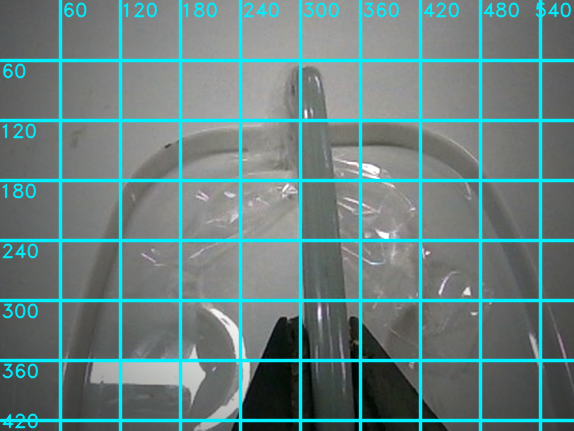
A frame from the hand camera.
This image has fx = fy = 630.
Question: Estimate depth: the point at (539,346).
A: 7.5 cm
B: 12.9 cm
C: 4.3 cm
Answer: B

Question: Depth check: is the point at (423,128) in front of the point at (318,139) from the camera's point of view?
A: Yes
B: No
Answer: B

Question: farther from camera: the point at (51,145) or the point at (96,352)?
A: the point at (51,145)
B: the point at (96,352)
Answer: A

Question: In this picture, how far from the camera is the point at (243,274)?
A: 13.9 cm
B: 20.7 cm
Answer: A

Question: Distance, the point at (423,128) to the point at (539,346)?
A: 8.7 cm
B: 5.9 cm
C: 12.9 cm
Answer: B

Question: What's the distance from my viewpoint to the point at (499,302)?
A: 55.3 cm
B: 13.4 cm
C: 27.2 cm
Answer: B

